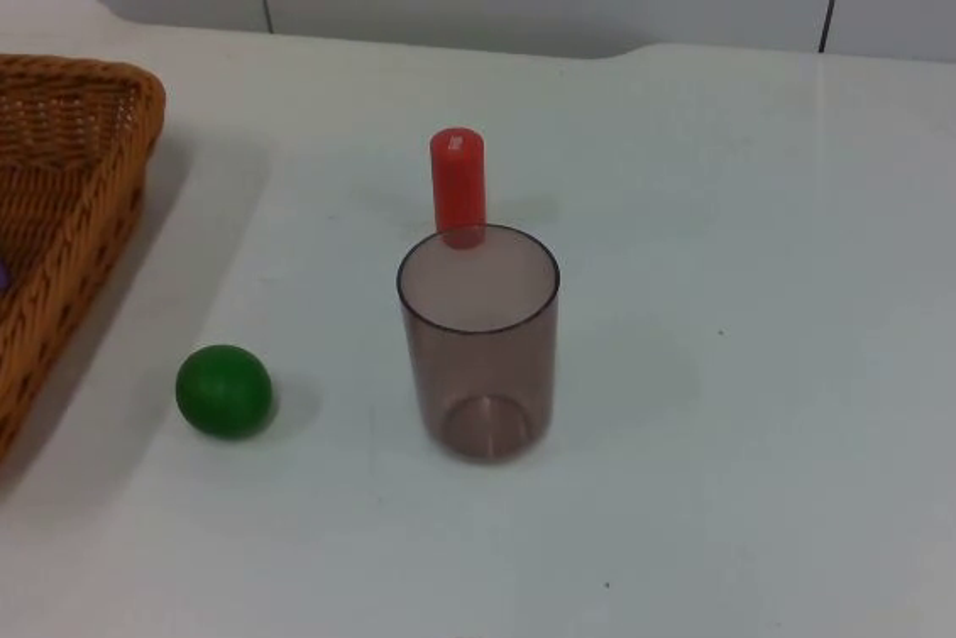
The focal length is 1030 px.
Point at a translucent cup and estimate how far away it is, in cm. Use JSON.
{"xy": [478, 347], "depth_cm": 41.7}
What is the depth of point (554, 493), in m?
0.484
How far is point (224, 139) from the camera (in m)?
0.666
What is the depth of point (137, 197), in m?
0.589
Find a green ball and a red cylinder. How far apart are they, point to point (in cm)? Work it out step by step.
Green ball: pixel (224, 391), depth ≈ 47.9 cm
Red cylinder: pixel (457, 183), depth ≈ 56.2 cm
Offset in the image plane ≈ 15.5 cm
Depth offset = 56.2 − 47.9 = 8.3 cm
Straight-line distance = √(offset in the image plane² + depth offset²) = √(15.5² + 8.3²) = 17.6 cm
